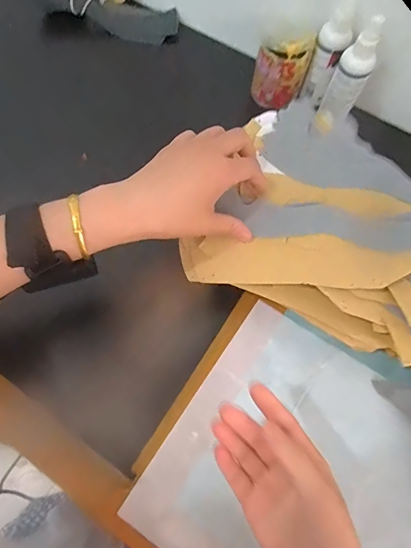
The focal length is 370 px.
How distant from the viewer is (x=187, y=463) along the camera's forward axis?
0.35 meters

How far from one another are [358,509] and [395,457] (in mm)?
61

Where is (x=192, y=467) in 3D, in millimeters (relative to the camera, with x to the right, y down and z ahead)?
(-12, 187, 347)

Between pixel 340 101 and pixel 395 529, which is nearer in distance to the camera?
pixel 395 529

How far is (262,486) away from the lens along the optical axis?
278 millimetres

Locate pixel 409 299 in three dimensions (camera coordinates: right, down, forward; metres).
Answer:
(0.188, 0.026, 0.362)

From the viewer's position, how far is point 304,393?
1.268 feet

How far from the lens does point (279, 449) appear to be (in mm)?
262

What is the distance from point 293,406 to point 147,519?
0.18 metres

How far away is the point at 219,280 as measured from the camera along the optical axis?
38.7cm

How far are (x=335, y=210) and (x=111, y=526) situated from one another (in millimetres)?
359

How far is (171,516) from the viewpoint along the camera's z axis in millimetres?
332

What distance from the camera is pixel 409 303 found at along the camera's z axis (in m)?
0.36

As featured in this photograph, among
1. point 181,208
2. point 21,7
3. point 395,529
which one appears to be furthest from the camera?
point 21,7

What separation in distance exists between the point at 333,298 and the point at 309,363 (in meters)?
0.08

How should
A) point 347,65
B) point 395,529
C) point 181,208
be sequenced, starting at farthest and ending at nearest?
1. point 347,65
2. point 395,529
3. point 181,208

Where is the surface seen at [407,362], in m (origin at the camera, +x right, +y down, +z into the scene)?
(0.184, 0.082, 0.354)

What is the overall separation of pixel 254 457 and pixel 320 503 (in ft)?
0.20

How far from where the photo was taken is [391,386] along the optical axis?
39.0cm

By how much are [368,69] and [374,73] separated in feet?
0.24

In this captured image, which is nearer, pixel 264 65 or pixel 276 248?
pixel 276 248

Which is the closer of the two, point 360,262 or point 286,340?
point 360,262

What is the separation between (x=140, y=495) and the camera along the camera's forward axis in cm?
33.3
